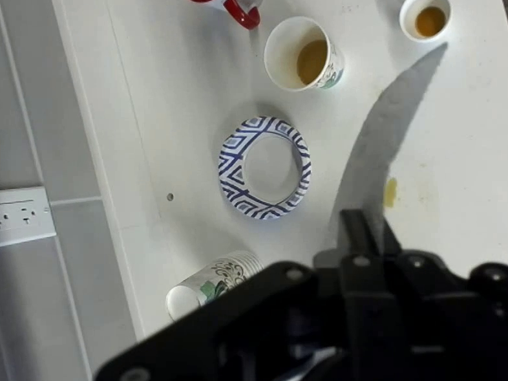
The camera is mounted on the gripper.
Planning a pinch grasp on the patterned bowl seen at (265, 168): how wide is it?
14.6 centimetres
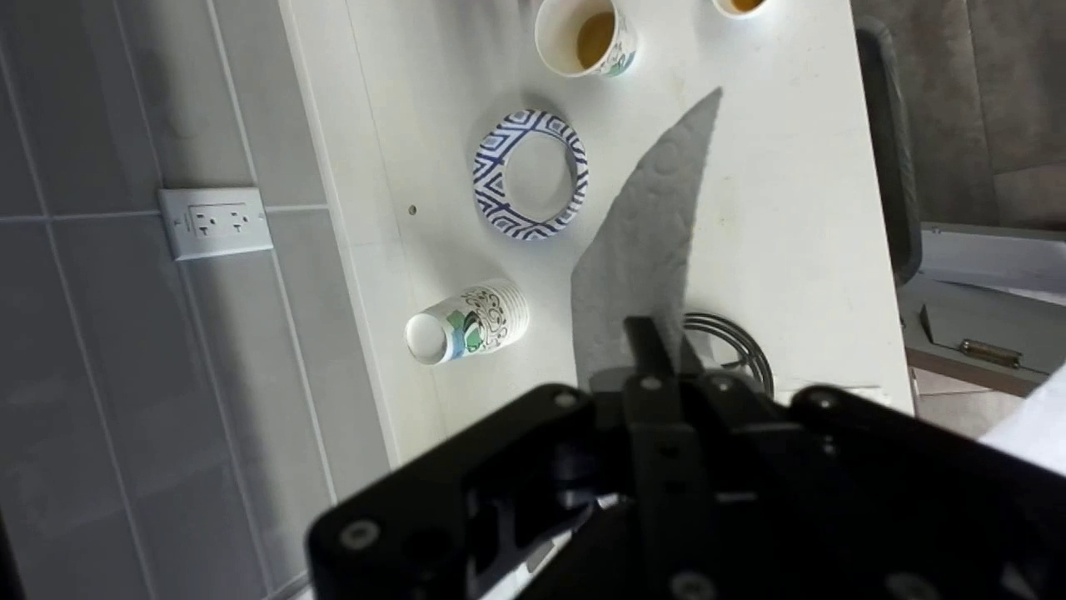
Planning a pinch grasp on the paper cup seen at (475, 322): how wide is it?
7.3 centimetres
